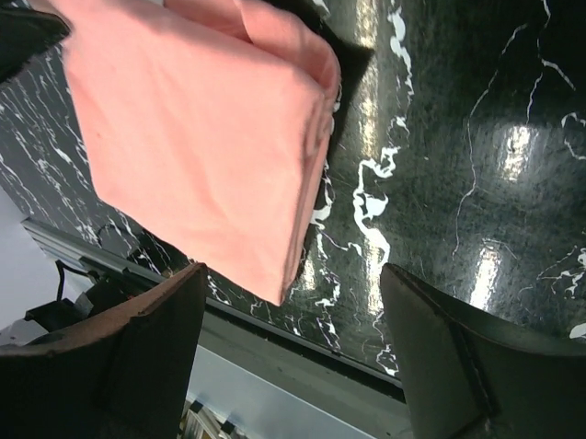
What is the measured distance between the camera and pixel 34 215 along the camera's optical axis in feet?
2.174

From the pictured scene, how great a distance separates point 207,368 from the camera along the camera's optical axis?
666mm

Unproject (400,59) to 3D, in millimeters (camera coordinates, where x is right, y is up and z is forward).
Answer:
(51, 75, 169)

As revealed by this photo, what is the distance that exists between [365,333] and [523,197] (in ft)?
0.635

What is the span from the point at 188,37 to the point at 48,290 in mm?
872

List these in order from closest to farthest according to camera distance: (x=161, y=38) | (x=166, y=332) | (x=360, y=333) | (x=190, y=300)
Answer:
(x=166, y=332) → (x=190, y=300) → (x=161, y=38) → (x=360, y=333)

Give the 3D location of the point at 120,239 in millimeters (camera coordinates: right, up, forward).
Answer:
(-240, -28, 503)

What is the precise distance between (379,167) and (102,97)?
21.2cm

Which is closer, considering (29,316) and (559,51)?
(559,51)

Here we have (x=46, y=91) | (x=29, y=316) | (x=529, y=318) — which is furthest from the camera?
(x=29, y=316)

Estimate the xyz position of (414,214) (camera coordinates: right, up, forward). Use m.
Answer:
(0.073, 0.003, 0.217)

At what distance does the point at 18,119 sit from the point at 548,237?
1.792 ft

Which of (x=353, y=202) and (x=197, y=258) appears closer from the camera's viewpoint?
(x=353, y=202)

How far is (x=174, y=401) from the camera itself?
0.110 m

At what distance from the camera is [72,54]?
0.834 ft

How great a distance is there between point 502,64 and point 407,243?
0.387ft

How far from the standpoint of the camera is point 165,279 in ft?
1.665

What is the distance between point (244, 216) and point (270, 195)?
0.042m

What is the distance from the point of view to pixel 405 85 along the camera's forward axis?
174mm

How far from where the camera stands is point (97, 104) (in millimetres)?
282

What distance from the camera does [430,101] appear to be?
0.565 ft

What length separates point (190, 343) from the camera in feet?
0.413

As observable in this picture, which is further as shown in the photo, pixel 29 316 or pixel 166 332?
pixel 29 316
